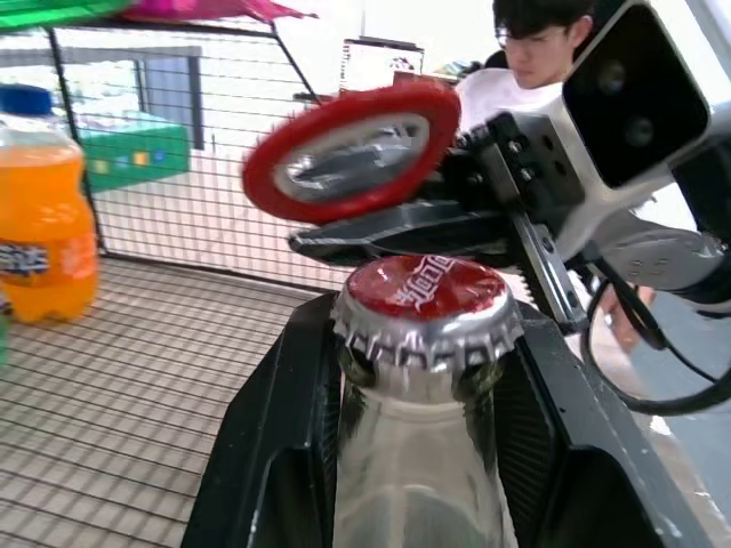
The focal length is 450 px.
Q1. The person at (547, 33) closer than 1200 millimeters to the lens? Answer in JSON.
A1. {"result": true}

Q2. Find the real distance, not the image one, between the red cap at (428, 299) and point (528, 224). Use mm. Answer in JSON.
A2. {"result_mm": 95}

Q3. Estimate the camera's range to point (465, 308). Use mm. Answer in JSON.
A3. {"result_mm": 68}

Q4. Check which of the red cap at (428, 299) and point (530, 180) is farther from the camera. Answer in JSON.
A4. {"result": "point (530, 180)"}

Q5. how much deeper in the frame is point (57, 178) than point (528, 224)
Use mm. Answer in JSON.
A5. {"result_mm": 139}

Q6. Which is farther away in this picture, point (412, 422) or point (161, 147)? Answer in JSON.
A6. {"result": "point (161, 147)"}

